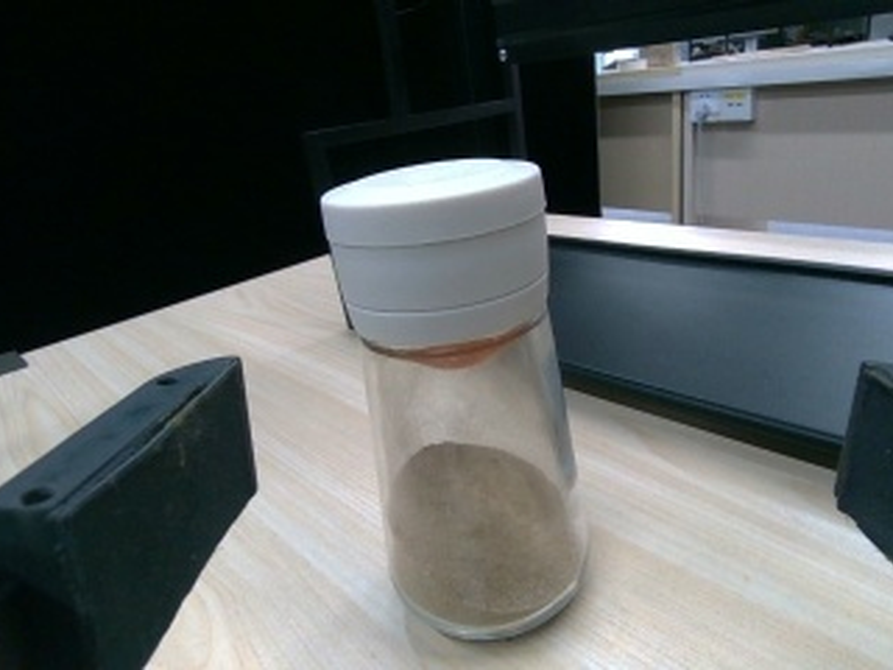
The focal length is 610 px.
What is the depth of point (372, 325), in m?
0.164
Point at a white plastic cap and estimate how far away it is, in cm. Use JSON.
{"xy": [442, 255], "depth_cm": 14.9}
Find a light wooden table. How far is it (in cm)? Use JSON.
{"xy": [732, 556], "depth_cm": 21.5}
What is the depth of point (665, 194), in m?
1.730
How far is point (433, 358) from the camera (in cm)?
16.4
